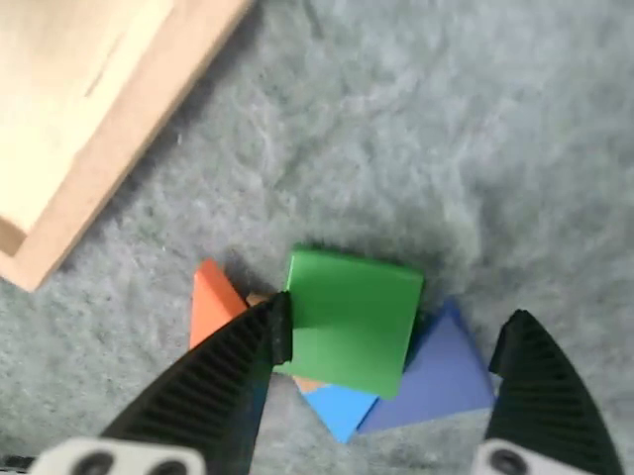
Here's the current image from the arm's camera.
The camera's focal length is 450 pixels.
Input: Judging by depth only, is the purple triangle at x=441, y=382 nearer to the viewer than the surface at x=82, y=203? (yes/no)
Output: No.
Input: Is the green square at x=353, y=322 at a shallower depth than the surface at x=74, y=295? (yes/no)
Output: Yes.
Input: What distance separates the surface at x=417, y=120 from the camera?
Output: 0.099 m.
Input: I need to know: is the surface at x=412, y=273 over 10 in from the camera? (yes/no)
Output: No.
